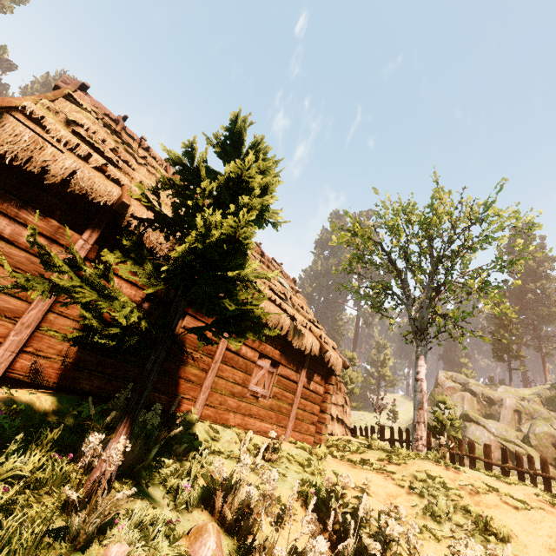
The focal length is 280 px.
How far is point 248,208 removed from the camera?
3840mm

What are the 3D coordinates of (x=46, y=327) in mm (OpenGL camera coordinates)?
(-3578, -772, -4297)

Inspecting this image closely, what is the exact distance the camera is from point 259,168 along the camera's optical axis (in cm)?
434

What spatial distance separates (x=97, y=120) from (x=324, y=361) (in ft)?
37.1

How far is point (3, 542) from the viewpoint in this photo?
2.23 metres

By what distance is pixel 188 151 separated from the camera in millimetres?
4520

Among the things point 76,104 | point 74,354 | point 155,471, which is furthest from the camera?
point 76,104

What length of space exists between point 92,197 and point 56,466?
426 cm

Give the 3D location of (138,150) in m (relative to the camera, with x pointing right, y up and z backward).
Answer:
(-4.51, 4.12, -8.99)

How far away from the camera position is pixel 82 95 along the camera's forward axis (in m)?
8.54

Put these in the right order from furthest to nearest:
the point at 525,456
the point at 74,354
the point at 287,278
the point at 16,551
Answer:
the point at 525,456 > the point at 287,278 > the point at 74,354 > the point at 16,551

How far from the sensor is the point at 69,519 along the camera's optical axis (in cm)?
279

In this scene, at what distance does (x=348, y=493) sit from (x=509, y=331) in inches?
2089

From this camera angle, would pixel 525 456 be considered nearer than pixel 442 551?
No

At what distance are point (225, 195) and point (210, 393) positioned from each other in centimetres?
535

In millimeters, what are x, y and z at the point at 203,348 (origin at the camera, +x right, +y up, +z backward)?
(-1925, -1835, -7203)

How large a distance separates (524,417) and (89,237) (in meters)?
48.0

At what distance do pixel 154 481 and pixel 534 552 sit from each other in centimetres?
742

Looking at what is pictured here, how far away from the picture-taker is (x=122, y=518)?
2945 mm

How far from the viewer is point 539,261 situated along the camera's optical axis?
196ft

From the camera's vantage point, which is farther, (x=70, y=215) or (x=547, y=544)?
(x=547, y=544)

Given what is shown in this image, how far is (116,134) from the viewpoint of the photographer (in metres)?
8.55
